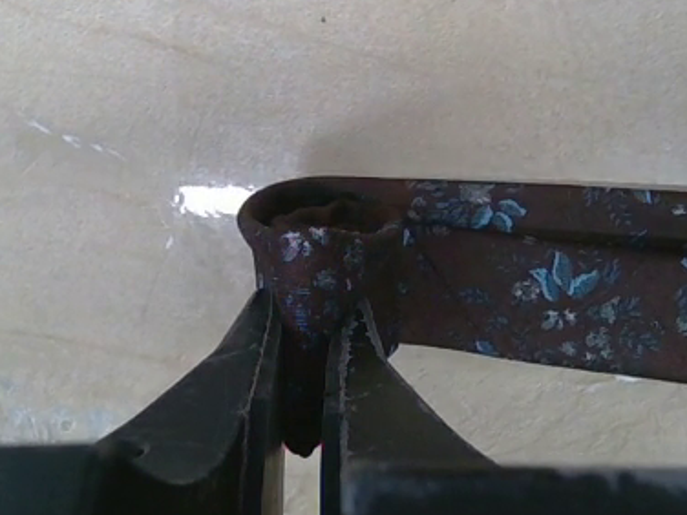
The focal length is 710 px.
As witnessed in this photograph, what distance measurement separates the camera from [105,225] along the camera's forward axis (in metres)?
0.200

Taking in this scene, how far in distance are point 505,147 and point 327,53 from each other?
1.97 inches

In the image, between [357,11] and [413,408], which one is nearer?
[413,408]

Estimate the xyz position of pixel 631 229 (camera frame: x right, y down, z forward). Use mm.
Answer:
(72, -7, 177)

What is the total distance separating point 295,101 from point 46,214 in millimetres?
80

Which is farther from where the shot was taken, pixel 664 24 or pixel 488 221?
pixel 488 221

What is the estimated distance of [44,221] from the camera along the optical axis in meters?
0.203

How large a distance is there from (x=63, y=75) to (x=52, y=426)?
0.353ft

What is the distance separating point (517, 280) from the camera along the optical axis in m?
0.185

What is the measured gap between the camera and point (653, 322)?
0.182 m

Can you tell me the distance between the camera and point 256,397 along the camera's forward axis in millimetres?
96

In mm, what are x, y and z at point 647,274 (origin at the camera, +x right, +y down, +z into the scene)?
(77, 4, 179)

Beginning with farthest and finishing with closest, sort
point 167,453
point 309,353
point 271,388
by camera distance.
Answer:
point 309,353, point 271,388, point 167,453

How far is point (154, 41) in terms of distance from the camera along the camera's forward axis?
18.2cm

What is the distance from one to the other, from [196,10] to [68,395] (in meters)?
0.122

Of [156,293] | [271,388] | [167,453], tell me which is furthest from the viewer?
[156,293]

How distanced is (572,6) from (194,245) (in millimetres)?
116

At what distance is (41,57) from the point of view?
7.41 inches

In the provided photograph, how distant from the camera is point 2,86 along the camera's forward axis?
19.3cm

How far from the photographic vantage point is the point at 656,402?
7.46 inches

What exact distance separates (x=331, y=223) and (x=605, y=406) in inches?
3.73

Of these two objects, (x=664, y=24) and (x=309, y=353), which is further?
(x=664, y=24)

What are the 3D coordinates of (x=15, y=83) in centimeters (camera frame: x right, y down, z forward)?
(-9.0, -4.8, 19.2)
